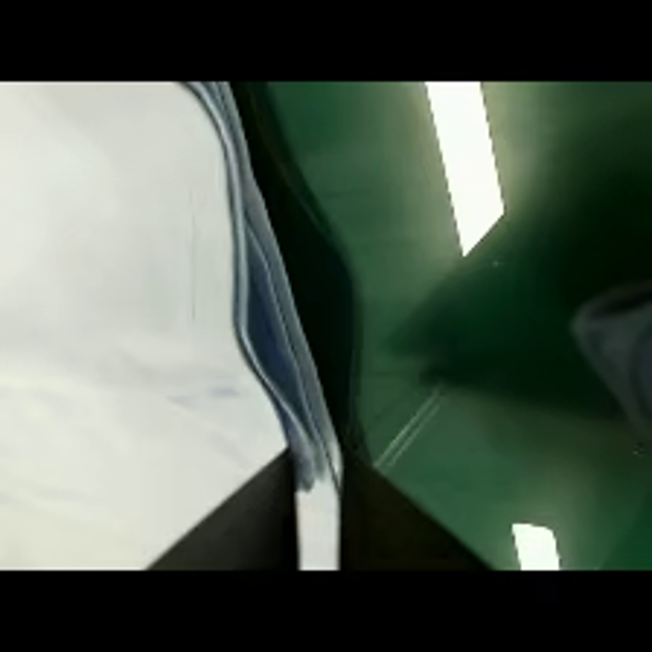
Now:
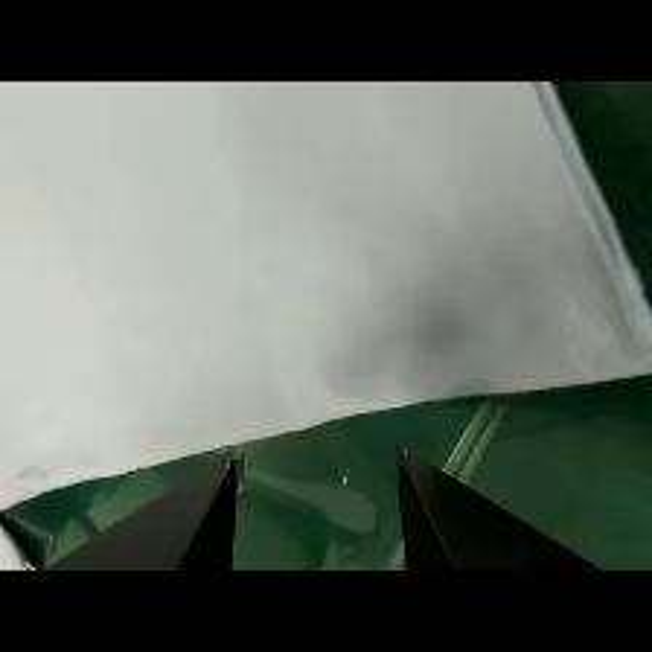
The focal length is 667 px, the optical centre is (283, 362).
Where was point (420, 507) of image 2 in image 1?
on the gripper
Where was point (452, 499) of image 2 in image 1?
on the gripper
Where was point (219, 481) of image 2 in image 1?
on the gripper
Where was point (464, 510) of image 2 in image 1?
on the gripper
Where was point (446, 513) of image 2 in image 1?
on the gripper
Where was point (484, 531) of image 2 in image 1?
on the gripper
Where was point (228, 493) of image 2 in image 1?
on the gripper
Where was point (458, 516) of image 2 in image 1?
on the gripper
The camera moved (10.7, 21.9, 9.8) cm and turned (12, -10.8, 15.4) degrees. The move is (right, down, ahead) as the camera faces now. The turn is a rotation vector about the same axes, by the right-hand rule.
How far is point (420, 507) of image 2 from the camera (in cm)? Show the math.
Same point in image 1: it moves with the camera, so can't triangulate
Depth ≈ 13.7 cm
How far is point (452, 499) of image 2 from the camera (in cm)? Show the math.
Same point in image 1: it moves with the camera, so can't triangulate
Depth ≈ 13.2 cm
